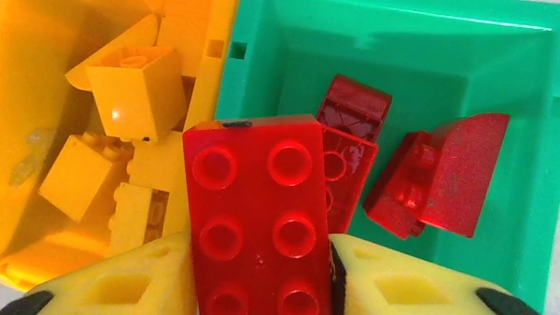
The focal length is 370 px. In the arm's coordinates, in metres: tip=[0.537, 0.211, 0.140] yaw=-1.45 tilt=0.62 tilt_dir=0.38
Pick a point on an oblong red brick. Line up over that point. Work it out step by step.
Oblong red brick: at (259, 234)
Where the gripper would land: (262, 252)
Error right in the picture ≈ 0.002 m
Error up in the picture ≈ 0.008 m
Picture right, in the arm's axes = (cos(yaw), sin(yaw)) = (cos(-1.45), sin(-1.45)) = (0.121, -0.993)
Picture up, in the arm's axes = (-sin(yaw), cos(yaw)) = (0.993, 0.121)
Move = error right * picture right + error up * picture up = 0.002 * (0.121, -0.993) + 0.008 * (0.993, 0.121) = (0.008, -0.001) m
New position = tip + move = (0.537, 0.211) + (0.008, -0.001) = (0.545, 0.210) m
Length of the move = sqrt(0.008^2 + (-0.001)^2) = 0.008 m
Already lined up (within 0.02 m)? 0.008 < 0.02, so yes
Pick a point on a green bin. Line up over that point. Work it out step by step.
Green bin: at (485, 57)
Where the gripper would land: (262, 252)
Error right in the picture ≈ 0.085 m
Error up in the picture ≈ 0.067 m
Picture right, in the arm's axes = (cos(yaw), sin(yaw)) = (cos(-1.45), sin(-1.45)) = (0.121, -0.993)
Picture up, in the arm's axes = (-sin(yaw), cos(yaw)) = (0.993, 0.121)
Move = error right * picture right + error up * picture up = 0.085 * (0.121, -0.993) + 0.067 * (0.993, 0.121) = (0.077, -0.076) m
New position = tip + move = (0.537, 0.211) + (0.077, -0.076) = (0.614, 0.135) m
Length of the move = sqrt(0.077^2 + (-0.076)^2) = 0.108 m
Already lined up (within 0.02 m)? 0.108 >= 0.02, so no
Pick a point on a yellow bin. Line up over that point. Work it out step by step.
Yellow bin: at (37, 9)
Where the gripper would land: (262, 252)
Error right in the picture ≈ -0.126 m
Error up in the picture ≈ 0.102 m
Picture right, in the arm's axes = (cos(yaw), sin(yaw)) = (cos(-1.45), sin(-1.45)) = (0.121, -0.993)
Picture up, in the arm's axes = (-sin(yaw), cos(yaw)) = (0.993, 0.121)
Move = error right * picture right + error up * picture up = -0.126 * (0.121, -0.993) + 0.102 * (0.993, 0.121) = (0.086, 0.137) m
New position = tip + move = (0.537, 0.211) + (0.086, 0.137) = (0.623, 0.348) m
Length of the move = sqrt(0.086^2 + 0.137^2) = 0.162 m
Already lined up (within 0.02 m)? 0.162 >= 0.02, so no
